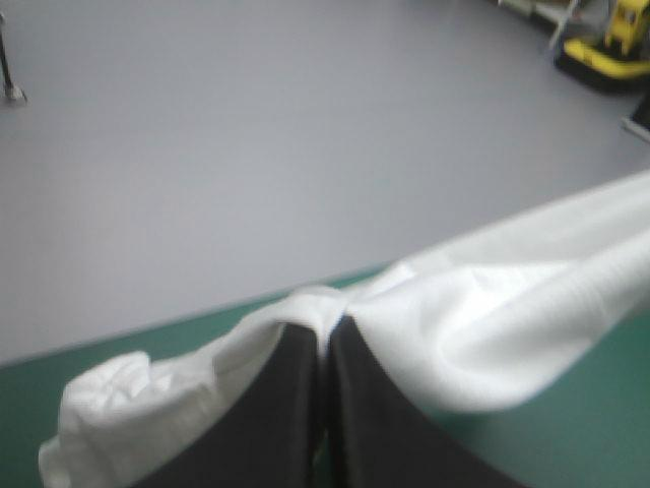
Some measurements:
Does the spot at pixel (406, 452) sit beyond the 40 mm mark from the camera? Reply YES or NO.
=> YES
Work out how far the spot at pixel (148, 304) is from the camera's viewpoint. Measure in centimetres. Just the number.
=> 58.5
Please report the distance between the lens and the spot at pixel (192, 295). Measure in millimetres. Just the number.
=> 609
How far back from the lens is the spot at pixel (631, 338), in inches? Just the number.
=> 26.5
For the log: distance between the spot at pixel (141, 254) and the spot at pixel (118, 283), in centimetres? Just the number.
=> 5.6
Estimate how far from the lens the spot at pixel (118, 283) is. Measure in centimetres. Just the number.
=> 60.1
